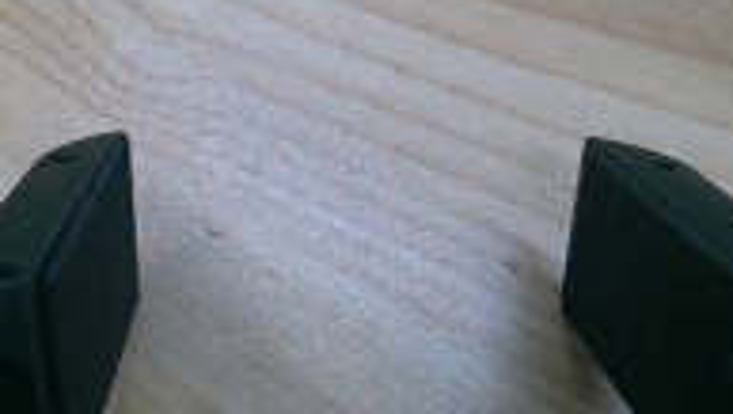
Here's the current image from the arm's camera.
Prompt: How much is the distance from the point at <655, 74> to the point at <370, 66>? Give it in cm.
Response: 4.3 centimeters

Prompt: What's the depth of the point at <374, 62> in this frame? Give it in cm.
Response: 12.5 centimeters

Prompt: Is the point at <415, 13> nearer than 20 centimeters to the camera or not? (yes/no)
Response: yes

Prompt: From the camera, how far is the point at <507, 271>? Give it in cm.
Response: 11.1 centimeters

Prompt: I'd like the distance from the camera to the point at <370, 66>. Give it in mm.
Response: 124 millimeters

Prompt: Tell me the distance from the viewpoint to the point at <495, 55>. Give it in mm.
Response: 127 millimeters

